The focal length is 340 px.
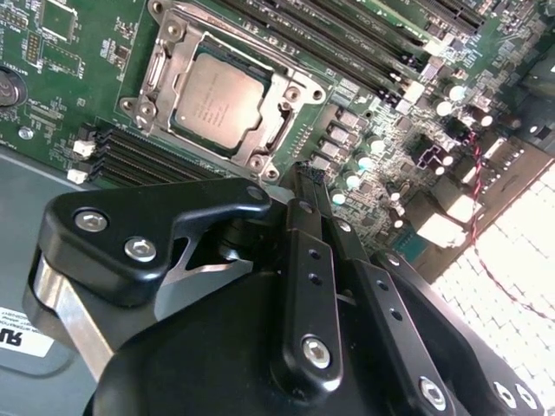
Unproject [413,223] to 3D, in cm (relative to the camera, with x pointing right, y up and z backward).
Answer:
(8.5, -1.1, -21.4)

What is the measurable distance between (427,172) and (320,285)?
16.5cm

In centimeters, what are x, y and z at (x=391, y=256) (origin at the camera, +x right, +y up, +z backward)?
(4.1, -1.8, -12.1)

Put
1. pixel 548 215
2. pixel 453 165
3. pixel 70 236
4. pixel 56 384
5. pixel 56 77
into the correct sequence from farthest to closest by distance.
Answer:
pixel 453 165
pixel 56 77
pixel 548 215
pixel 56 384
pixel 70 236

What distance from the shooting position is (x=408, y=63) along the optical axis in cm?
17.2

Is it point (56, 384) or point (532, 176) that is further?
point (532, 176)

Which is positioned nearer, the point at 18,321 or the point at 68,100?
the point at 18,321

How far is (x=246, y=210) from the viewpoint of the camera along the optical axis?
0.106 m

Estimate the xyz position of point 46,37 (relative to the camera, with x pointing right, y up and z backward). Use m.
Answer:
(-0.124, 0.090, -0.182)

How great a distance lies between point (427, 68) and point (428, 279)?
0.127 m

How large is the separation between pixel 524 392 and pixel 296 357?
0.202ft

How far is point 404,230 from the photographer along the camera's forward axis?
0.239 metres

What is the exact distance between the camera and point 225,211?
101 mm

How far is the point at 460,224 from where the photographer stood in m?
0.203

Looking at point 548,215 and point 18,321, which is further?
point 548,215

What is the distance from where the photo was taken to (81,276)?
2.72 inches

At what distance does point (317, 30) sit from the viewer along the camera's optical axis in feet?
0.573

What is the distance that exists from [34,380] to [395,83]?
208mm

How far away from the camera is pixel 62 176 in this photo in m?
0.221

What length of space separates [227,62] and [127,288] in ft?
0.480

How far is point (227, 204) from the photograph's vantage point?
0.335ft

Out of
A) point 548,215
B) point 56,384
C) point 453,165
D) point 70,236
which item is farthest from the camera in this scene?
point 453,165

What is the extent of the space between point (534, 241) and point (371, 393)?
0.149 metres
